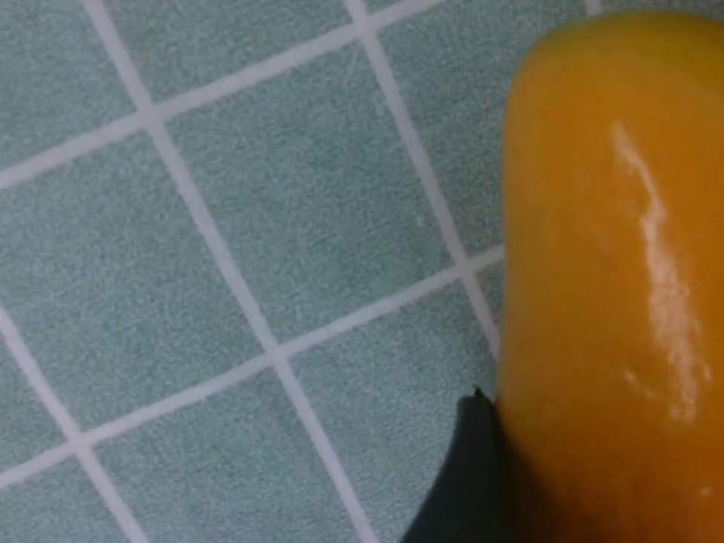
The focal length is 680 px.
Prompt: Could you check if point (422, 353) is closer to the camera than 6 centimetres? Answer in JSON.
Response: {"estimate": false}

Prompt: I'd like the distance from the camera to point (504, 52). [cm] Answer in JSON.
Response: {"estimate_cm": 12.8}

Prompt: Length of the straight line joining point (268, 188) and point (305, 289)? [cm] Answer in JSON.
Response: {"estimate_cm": 2.1}

